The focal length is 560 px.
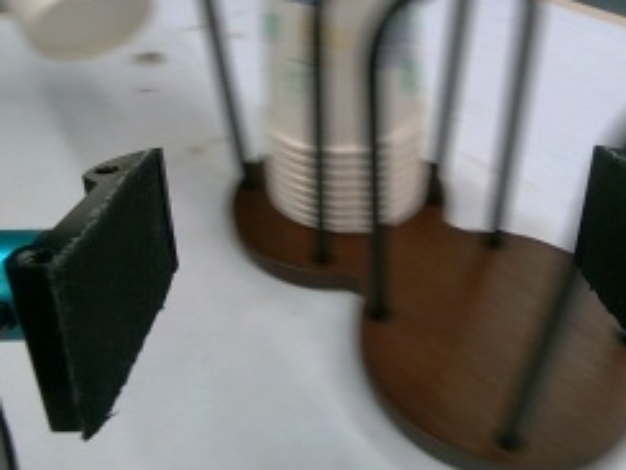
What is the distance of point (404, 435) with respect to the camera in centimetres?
18.6

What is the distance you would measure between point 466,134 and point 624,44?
0.190 m

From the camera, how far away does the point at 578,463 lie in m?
0.167

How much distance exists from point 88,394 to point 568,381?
164 millimetres

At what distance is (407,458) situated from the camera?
0.181 meters

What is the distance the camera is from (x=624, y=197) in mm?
88

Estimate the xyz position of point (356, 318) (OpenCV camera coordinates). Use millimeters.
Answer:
(18, 33, 224)

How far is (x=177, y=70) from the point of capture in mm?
408

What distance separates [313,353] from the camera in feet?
0.697

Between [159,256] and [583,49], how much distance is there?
41.0cm

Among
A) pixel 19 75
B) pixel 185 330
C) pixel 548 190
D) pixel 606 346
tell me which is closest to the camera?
pixel 606 346

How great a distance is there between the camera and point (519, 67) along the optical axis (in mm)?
184

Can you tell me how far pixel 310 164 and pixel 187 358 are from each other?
0.089 meters

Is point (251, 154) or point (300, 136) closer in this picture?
point (300, 136)

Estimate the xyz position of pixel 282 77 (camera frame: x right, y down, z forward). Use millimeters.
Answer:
(-11, -60, 209)

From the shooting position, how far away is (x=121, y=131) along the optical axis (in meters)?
0.346

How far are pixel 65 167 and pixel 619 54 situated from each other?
385mm

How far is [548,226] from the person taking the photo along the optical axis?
0.262 m

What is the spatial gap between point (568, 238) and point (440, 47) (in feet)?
0.727

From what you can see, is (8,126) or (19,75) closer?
(8,126)

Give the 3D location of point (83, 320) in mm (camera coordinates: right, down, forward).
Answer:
(-29, 11, 71)

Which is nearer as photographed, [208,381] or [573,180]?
[208,381]

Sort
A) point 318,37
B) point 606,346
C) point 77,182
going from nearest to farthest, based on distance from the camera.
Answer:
point 318,37 → point 606,346 → point 77,182
